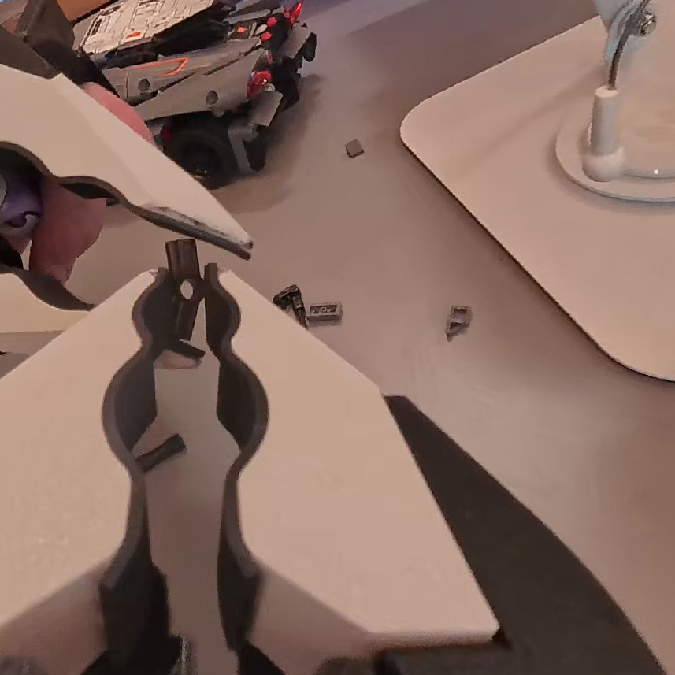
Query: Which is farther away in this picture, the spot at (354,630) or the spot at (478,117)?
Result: spot at (478,117)
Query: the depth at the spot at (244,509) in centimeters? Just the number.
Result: 7.6
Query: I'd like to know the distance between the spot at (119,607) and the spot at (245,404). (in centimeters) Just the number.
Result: 3.8
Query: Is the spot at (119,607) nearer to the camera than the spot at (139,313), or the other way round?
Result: spot at (119,607)
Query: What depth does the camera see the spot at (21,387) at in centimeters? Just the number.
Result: 8.6
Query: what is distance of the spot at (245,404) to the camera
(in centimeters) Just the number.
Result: 9.9
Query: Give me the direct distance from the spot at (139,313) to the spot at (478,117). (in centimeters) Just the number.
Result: 30.9
